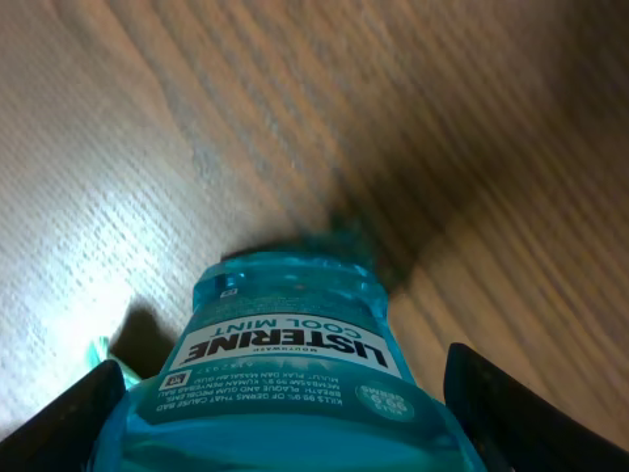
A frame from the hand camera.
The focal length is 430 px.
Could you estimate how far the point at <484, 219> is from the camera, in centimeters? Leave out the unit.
19.2
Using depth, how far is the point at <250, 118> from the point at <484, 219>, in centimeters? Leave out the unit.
11.0
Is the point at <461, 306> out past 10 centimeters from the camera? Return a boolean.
true
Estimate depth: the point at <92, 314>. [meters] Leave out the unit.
0.196
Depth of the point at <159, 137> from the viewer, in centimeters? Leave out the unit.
18.1
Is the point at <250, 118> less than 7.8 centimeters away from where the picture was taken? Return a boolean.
false
